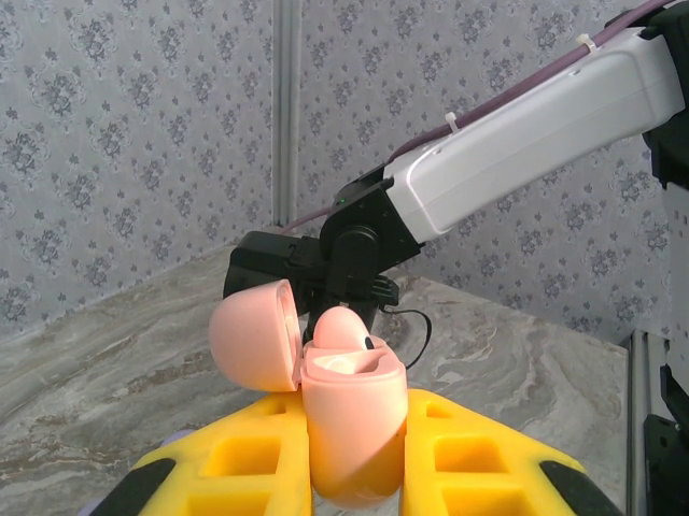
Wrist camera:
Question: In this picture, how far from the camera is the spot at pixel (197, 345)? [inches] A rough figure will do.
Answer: approx. 22 in

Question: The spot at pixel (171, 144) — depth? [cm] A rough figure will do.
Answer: approx. 70 cm

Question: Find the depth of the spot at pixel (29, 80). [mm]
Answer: approx. 508 mm

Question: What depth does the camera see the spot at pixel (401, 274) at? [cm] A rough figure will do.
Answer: approx. 80 cm

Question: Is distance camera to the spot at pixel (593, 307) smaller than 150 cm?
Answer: yes

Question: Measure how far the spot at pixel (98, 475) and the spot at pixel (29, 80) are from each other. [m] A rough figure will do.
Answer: approx. 0.46 m

